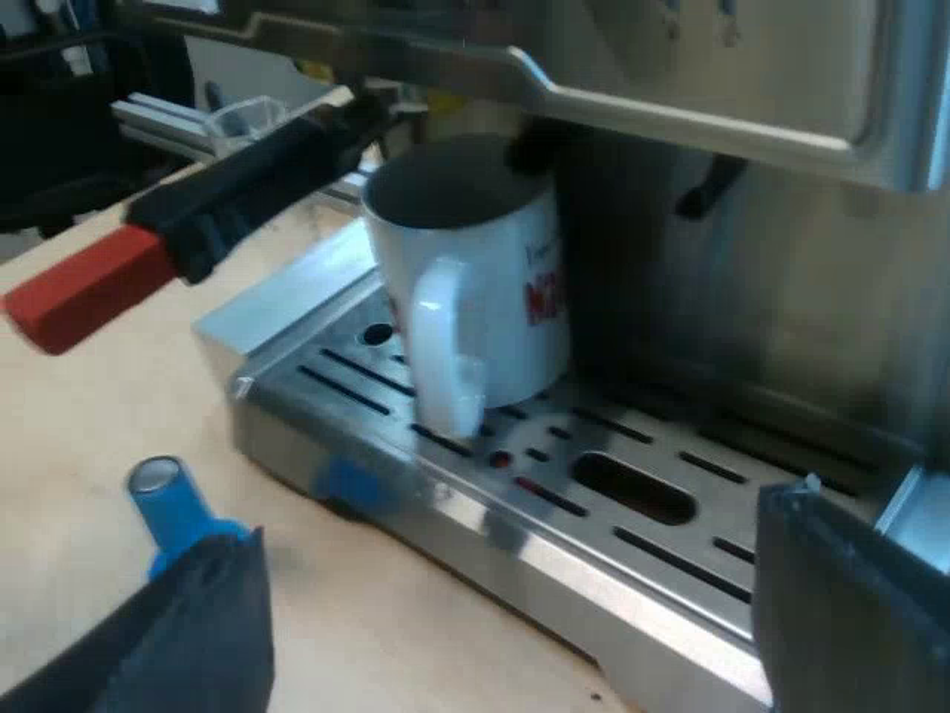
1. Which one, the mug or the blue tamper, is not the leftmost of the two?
the mug
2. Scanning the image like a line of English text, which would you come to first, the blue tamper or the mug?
the blue tamper
